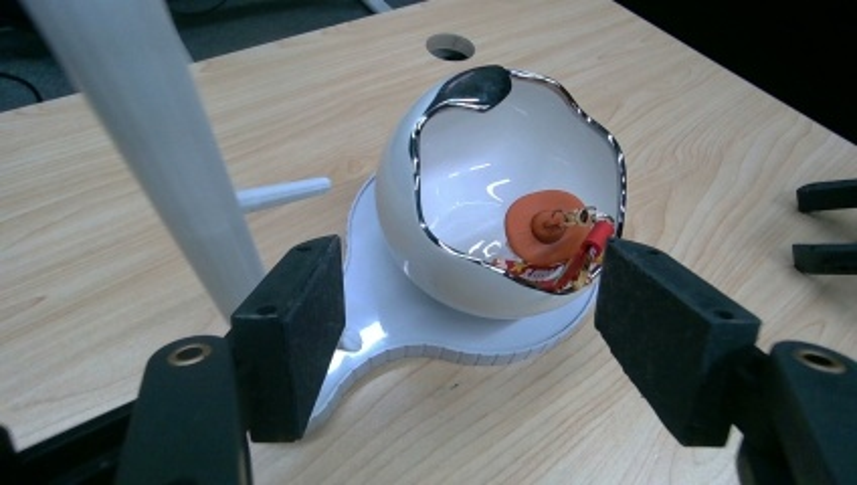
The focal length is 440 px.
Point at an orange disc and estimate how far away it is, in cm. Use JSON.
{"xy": [530, 211], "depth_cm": 21.4}
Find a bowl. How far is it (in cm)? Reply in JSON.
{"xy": [502, 174], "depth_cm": 28.2}
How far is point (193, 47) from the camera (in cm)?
146.2
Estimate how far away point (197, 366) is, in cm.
6.2
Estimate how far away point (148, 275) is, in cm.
26.2
